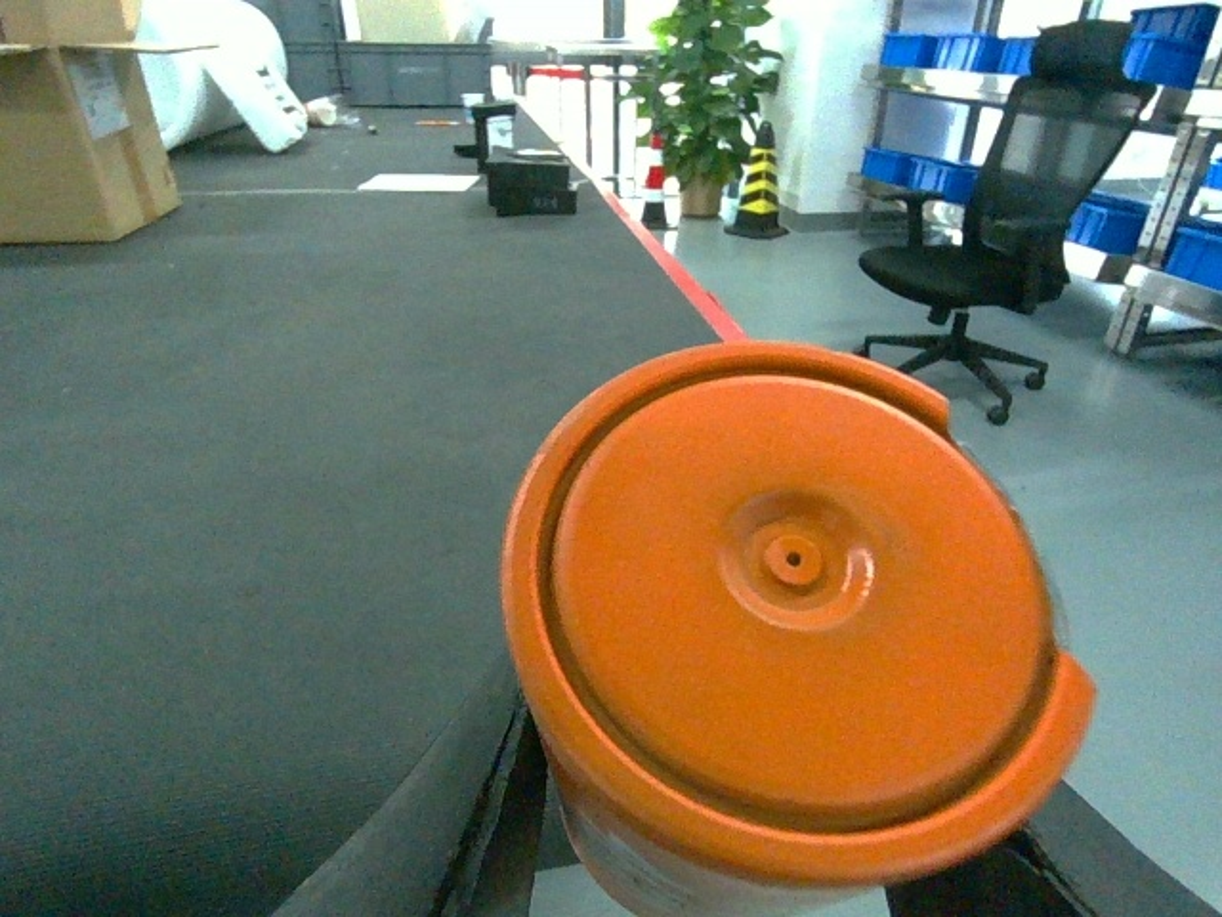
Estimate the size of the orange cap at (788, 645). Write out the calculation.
True span ≈ 4.7 cm
Opposite edges: (664, 357), (890, 882)
Span in pixels = √((890 − 664)² + (882 − 357)²) = 572 px
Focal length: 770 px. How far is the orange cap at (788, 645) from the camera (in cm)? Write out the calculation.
Distance = focal length × true span / span in pixels = 770 × 4.7 / 572 = 6.3 cm
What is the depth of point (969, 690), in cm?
6.3
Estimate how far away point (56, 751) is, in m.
0.349
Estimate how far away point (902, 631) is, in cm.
6.4
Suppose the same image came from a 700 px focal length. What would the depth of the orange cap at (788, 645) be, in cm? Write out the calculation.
Distance = focal length × true span / span in pixels = 700 × 4.7 / 572 = 5.8 cm
